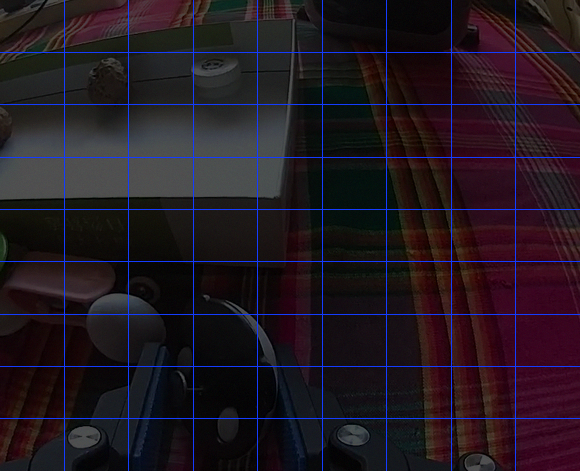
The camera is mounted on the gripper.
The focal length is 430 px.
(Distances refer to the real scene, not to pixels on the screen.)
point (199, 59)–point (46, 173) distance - 11.3 centimeters
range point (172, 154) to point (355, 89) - 11.2 centimeters
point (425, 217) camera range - 16.8 centimeters
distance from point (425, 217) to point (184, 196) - 9.7 centimeters
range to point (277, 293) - 14.8 centimeters
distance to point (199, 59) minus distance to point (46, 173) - 4.1 centimeters
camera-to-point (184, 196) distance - 12.7 centimeters
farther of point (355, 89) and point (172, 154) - point (355, 89)
